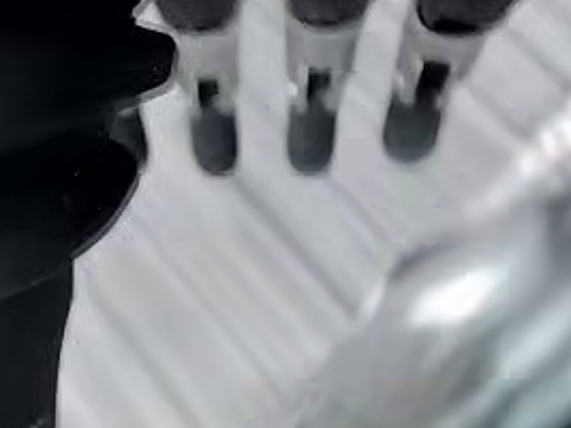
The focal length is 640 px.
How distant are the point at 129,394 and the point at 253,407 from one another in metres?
0.13

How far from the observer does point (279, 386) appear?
1.961ft

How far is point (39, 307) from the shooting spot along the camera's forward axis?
75mm

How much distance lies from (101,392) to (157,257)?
15.3 cm

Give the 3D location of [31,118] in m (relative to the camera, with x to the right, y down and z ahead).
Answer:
(-0.024, -0.009, 0.059)

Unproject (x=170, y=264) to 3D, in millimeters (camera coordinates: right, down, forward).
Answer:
(-114, 50, 632)

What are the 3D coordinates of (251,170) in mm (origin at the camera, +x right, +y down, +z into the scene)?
(-33, -42, 623)

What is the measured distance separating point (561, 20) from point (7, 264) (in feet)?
2.01

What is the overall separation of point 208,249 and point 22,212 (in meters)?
0.56

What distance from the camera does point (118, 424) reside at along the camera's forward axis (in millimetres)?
639

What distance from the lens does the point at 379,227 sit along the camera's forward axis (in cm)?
59.5

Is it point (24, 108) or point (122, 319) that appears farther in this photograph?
point (122, 319)

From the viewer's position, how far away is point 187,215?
63.1 centimetres

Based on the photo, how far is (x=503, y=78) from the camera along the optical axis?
594 mm

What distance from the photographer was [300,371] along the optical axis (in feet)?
1.95

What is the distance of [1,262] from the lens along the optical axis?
6.1 centimetres

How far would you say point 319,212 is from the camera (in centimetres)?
60.8

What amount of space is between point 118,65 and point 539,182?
0.56m
